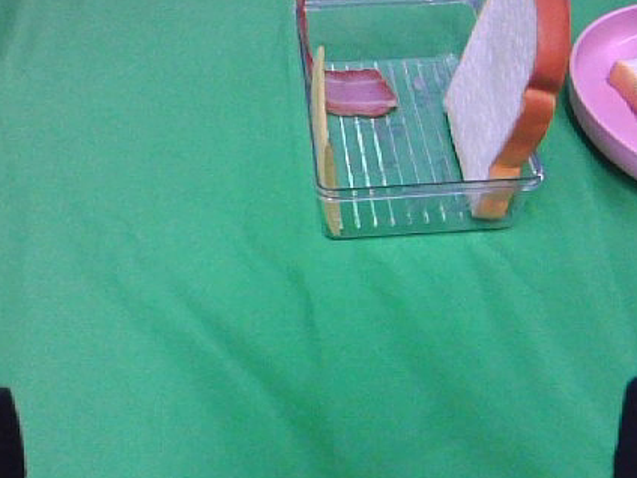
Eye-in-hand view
Relative to the end effector, the bread slice at (x=510, y=72) falls on the right.
The gripper's remaining advance to be level with the bread slice at (x=510, y=72) is 32.0 cm.
